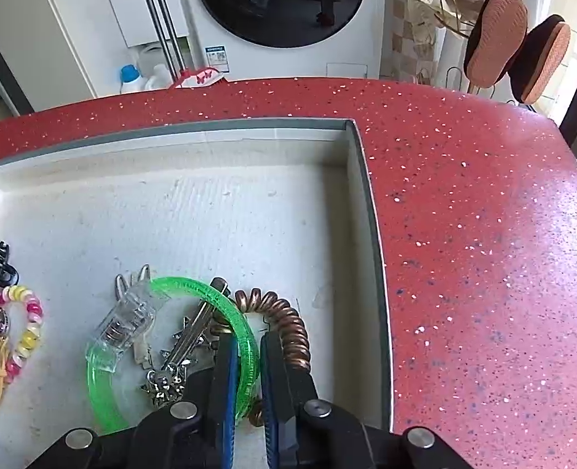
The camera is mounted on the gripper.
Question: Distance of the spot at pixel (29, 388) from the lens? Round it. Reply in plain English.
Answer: Seen from the camera, the spot at pixel (29, 388) lies at a depth of 13 cm.

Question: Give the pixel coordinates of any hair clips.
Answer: (182, 357)

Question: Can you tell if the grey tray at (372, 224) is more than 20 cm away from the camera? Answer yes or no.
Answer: No.

